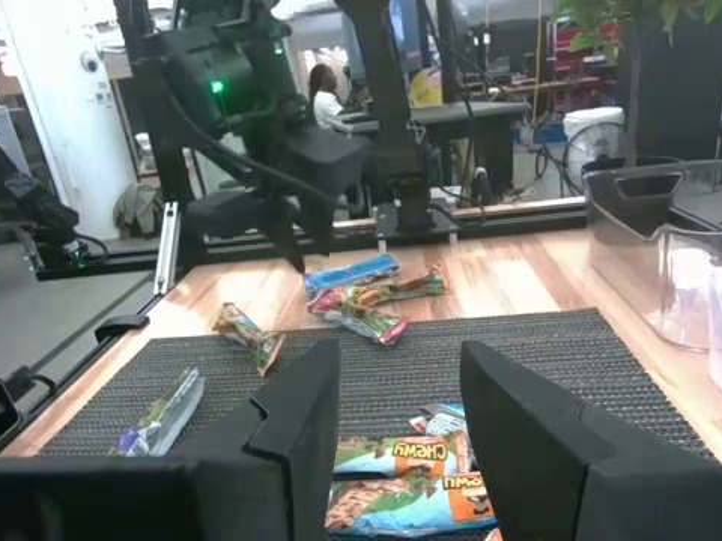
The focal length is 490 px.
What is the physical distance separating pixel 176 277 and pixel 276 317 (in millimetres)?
261

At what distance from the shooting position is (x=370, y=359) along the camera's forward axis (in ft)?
1.508

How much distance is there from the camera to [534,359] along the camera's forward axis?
42.7 cm

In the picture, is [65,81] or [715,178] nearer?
[715,178]

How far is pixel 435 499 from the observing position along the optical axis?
0.899 ft

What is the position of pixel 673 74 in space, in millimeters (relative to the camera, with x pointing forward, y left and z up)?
(3304, -2109, 1326)

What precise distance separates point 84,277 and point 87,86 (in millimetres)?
4351

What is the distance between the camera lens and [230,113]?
1.162 ft

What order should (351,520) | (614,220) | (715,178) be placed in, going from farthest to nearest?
(715,178)
(614,220)
(351,520)

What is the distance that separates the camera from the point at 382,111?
65.7cm

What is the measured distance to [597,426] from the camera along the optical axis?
67 mm

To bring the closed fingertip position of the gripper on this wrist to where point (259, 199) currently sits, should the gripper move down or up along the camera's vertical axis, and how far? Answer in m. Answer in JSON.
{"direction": "up", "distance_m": 0.077}

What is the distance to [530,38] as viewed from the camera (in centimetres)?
406.7

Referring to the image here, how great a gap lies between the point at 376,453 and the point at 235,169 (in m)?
0.239

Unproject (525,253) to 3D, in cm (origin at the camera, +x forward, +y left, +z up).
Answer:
(67.4, -22.6, 2.4)

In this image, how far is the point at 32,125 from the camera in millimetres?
3912

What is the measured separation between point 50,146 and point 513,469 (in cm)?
481.7

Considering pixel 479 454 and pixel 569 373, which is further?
pixel 569 373

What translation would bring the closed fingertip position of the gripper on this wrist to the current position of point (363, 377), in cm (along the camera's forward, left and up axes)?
(32.4, 0.8, -7.6)

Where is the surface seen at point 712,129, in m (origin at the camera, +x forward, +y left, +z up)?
(3.434, -2.467, 0.988)

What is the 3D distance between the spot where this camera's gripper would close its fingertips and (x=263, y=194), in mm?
313

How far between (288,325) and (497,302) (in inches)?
9.24

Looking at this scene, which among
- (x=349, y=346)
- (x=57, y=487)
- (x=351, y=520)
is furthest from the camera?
(x=349, y=346)

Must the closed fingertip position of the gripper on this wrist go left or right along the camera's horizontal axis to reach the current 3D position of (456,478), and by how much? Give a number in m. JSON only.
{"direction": "right", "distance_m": 0.046}

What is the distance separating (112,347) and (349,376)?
0.301m

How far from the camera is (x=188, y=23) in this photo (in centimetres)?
34.6

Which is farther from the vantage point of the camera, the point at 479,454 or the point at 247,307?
the point at 247,307
